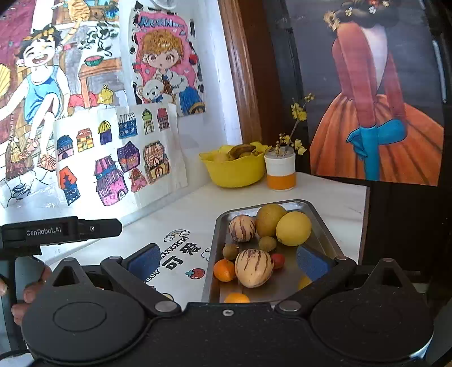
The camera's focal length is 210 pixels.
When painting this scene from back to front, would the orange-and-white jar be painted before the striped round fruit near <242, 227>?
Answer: yes
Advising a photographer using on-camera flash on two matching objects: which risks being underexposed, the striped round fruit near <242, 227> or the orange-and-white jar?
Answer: the orange-and-white jar
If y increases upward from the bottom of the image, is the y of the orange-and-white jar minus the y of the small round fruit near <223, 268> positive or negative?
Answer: positive
